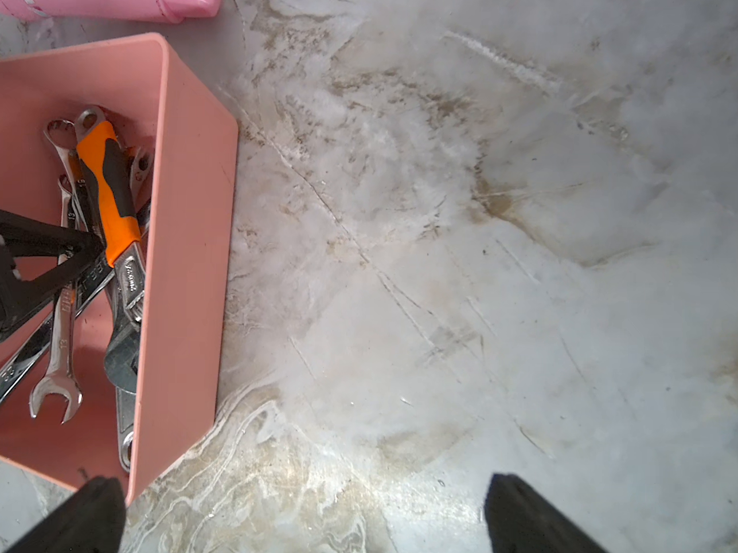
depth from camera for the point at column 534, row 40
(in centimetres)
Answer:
22.6
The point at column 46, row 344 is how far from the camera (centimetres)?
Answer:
21.7
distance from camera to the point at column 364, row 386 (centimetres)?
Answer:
24.3
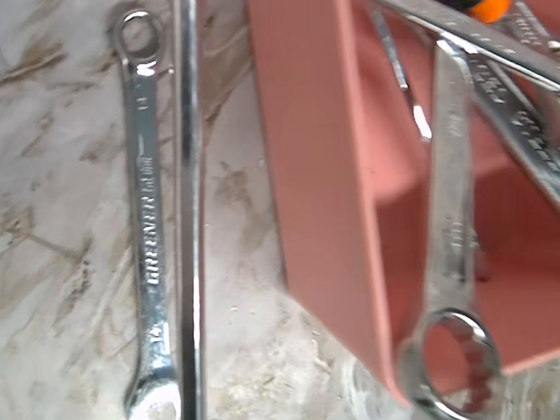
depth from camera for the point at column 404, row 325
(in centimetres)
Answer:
15.2
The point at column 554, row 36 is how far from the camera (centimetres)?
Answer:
21.3
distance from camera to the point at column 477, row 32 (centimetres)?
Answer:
19.3
